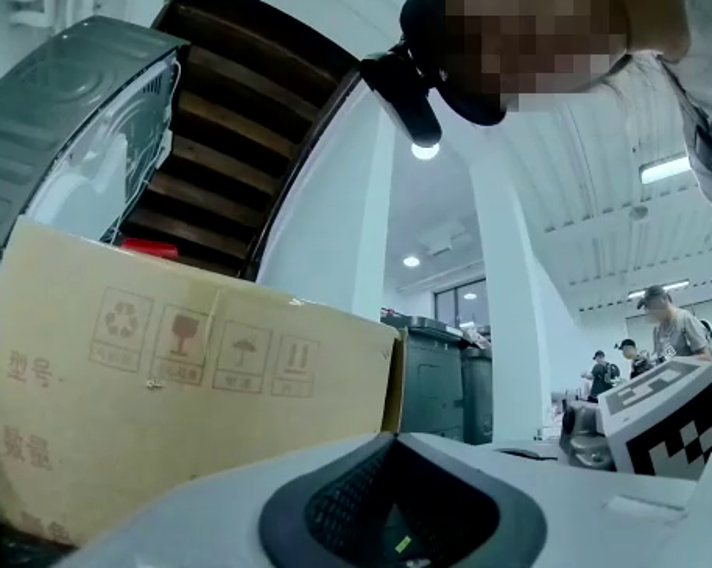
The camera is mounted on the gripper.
Between the point at (x=206, y=377) and the point at (x=424, y=248), the one closer to the camera is the point at (x=206, y=377).
Between the point at (x=265, y=476) and the point at (x=412, y=232), the one closer to the camera is the point at (x=265, y=476).
Between the point at (x=226, y=217) and the point at (x=525, y=232), the one closer to the camera is the point at (x=525, y=232).
The camera's distance to the point at (x=519, y=358) comes out to 0.9 m.
A string stretched from the point at (x=206, y=377) to the point at (x=265, y=476) would measure 0.2 m.
The straight-line distance between the point at (x=525, y=232) and the point at (x=424, y=248) is 4.7 m.
